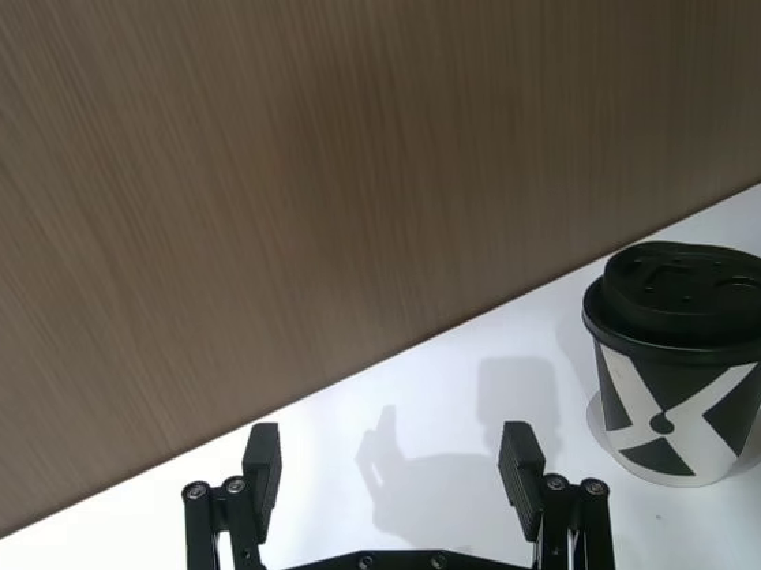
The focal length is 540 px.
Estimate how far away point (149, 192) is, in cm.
31.0
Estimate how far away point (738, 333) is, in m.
0.211
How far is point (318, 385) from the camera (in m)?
0.416
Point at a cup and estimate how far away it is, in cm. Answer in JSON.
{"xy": [690, 360], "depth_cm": 21.5}
